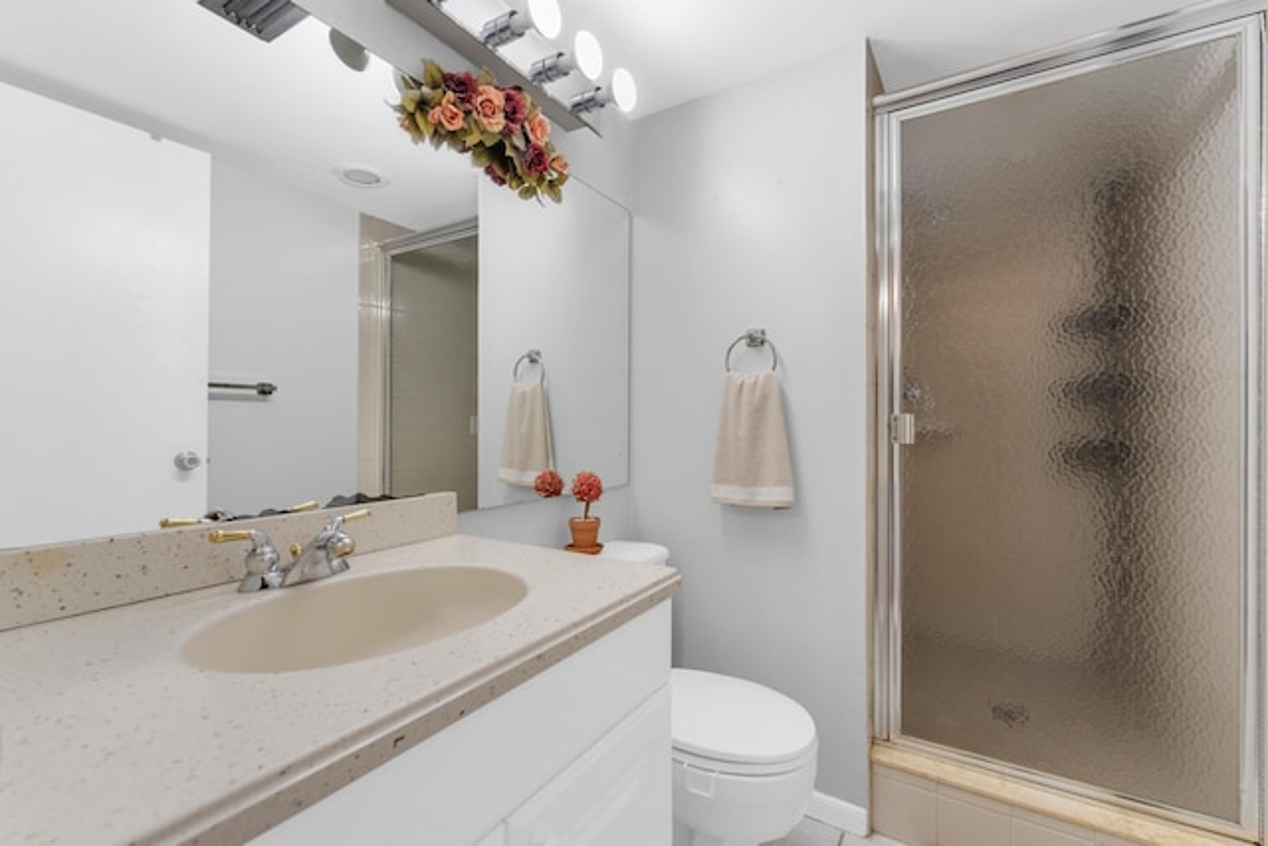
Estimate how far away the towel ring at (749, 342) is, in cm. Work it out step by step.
Edge pixels: (724, 355), (778, 355)
Actual span ≈ 16.2 cm
Apparent span = 778 - 724 = 54 px
Focal length ≈ 550 px
Depth = focal length × actual span / apparent span = 550 × 16.2 / 54 = 165.0 cm
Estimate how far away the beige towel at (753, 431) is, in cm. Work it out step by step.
Edge pixels: (755, 372), (754, 507)
Actual span ≈ 39.5 cm
Apparent span = √((755 - 754)² + (507 - 372)²) = 135 px
Depth = focal length × actual span / apparent span = 550 × 39.5 / 135 = 160.9 cm
